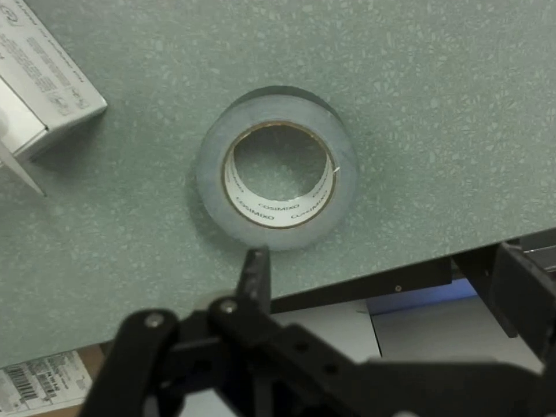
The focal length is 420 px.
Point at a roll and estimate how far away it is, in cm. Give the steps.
Pixel: (279, 223)
Edge pixels: (206, 210), (345, 129)
Size in the image = sqrt((345 - 206)^2 + (210 - 129)^2) = 161 px
True size ≈ 11.3 cm
Distance from the camera = focal length * true size / size in the image = 420 * 11.3 / 161 = 29.5 cm
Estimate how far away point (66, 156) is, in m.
0.34
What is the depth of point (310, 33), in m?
0.31
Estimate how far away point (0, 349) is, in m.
0.42
